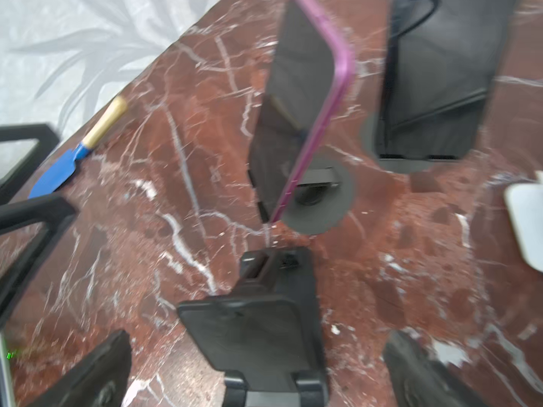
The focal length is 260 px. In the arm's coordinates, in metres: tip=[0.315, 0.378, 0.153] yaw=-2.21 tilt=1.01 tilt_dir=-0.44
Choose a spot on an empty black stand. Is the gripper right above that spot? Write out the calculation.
Empty black stand: at (266, 328)
Going straight down, the gripper lands at: (287, 345)
Offset right in the picture ≈ -0.009 m
Offset up in the picture ≈ 0.007 m
Picture right, in the arm's axes = (cos(yaw), sin(yaw)) = (cos(-2.21), sin(-2.21)) = (-0.597, -0.803)
Picture up, in the arm's axes = (-sin(yaw), cos(yaw)) = (0.803, -0.597)
Move = offset right * picture right + offset up * picture up = -0.009 * (-0.597, -0.803) + 0.007 * (0.803, -0.597) = (0.011, 0.003) m
Goal = tip + move = (0.315, 0.378) + (0.011, 0.003) = (0.326, 0.381) m
Length of the move = sqrt(0.011^2 + 0.003^2) = 0.011 m
Lined up (within 0.02 m)? 0.011 < 0.02, so yes
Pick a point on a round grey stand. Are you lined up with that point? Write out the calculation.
Round grey stand: at (321, 205)
Going straight down, the gripper lands at: (287, 345)
Offset right in the picture ≈ 0.024 m
Offset up in the picture ≈ 0.116 m
Picture right, in the arm's axes = (cos(yaw), sin(yaw)) = (cos(-2.21), sin(-2.21)) = (-0.597, -0.803)
Picture up, in the arm's axes = (-sin(yaw), cos(yaw)) = (0.803, -0.597)
Move = offset right * picture right + offset up * picture up = 0.024 * (-0.597, -0.803) + 0.116 * (0.803, -0.597) = (0.079, -0.089) m
Goal = tip + move = (0.315, 0.378) + (0.079, -0.089) = (0.394, 0.289) m
Length of the move = sqrt(0.079^2 + (-0.089)^2) = 0.119 m
Lined up (within 0.02 m)? 0.119 >= 0.02, so no
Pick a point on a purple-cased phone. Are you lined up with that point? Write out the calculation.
Purple-cased phone: at (301, 95)
Going straight down, the gripper lands at: (287, 345)
Offset right in the picture ≈ 0.025 m
Offset up in the picture ≈ 0.116 m
Picture right, in the arm's axes = (cos(yaw), sin(yaw)) = (cos(-2.21), sin(-2.21)) = (-0.597, -0.803)
Picture up, in the arm's axes = (-sin(yaw), cos(yaw)) = (0.803, -0.597)
Move = offset right * picture right + offset up * picture up = 0.025 * (-0.597, -0.803) + 0.116 * (0.803, -0.597) = (0.078, -0.089) m
Goal = tip + move = (0.315, 0.378) + (0.078, -0.089) = (0.393, 0.289) m
Length of the move = sqrt(0.078^2 + (-0.089)^2) = 0.118 m
Lined up (within 0.02 m)? 0.118 >= 0.02, so no
